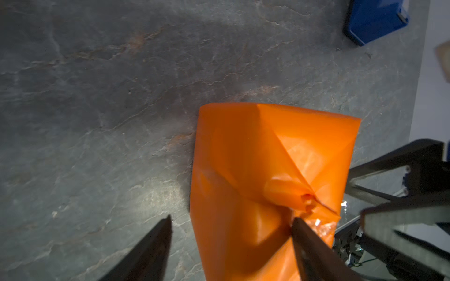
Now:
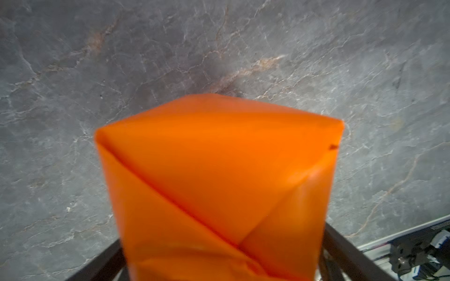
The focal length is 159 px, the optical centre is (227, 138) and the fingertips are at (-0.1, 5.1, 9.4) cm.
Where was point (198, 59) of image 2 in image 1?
[221, 76]
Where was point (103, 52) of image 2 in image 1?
[142, 53]
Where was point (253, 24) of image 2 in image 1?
[261, 60]
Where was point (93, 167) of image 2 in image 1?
[101, 163]
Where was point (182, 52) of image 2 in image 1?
[209, 69]
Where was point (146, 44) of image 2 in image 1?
[182, 55]
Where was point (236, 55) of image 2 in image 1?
[248, 79]
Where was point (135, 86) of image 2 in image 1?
[165, 88]
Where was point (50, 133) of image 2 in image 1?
[58, 121]
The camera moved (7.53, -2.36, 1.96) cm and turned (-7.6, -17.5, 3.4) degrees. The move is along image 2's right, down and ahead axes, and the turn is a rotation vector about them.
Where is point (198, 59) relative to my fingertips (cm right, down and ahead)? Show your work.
Same point in image 1: (221, 76)
Lens distortion: small
Corrected for the turn = (221, 76) rotated by (7.6, 17.5, -3.4) degrees = (267, 46)
Disparity in x = 267 − 198 = 69 px
Pixels from centre = 267 − 227 = 40 px
Depth = (focal length × move right − pixels from centre × move ahead) ÷ disparity = (159 × 7.53 − 40 × 1.96) ÷ 69 = (1197.27 − 78.4) ÷ 69 = 1118.87 ÷ 69 = 16.2 cm
Right of the camera ≈ -3.0 cm
Down from the camera ≈ -7.6 cm
Offset = (right, down, depth) − fingertips = (-3.0, -7.6, 16.2) − (-0.1, 5.1, 9.4) = (-2.9, -12.7, 6.8) cm
Would the fingertips close on that exact spot? no
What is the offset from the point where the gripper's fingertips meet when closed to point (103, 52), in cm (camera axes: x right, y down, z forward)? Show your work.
Same point in image 1: (142, 53)
Lens distortion: small
Corrected for the turn = (142, 53) rotated by (7.6, 17.5, -3.4) degrees = (188, 39)
Disparity in x = 188 − 103 = 85 px
Pixels from centre = 188 − 227 = -39 px
Depth = (focal length × move right − pixels from centre × move ahead) ÷ disparity = (159 × 7.53 − (-39) × 1.96) ÷ 85 = (1197.27 − (-76.44)) ÷ 85 = 1273.71 ÷ 85 = 15.0 cm
Right of the camera ≈ -11.7 cm
Down from the camera ≈ -7.6 cm
Offset = (right, down, depth) − fingertips = (-11.7, -7.6, 15.0) − (-0.1, 5.1, 9.4) = (-11.6, -12.7, 5.6) cm
Would the fingertips close on that exact spot? no
